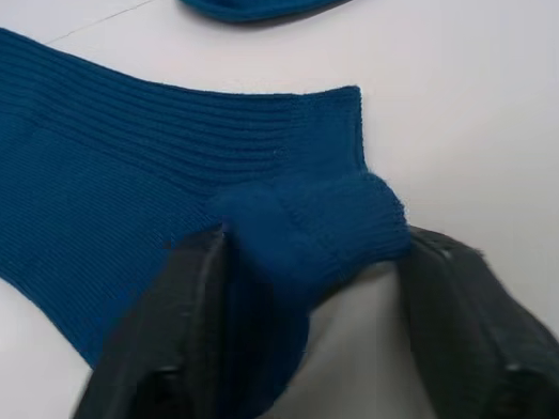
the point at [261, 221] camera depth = 85 mm
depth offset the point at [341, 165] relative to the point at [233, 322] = 24 mm
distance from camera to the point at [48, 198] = 115 mm
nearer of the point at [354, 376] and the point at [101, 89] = The point at [354, 376]
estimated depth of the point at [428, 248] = 75 mm
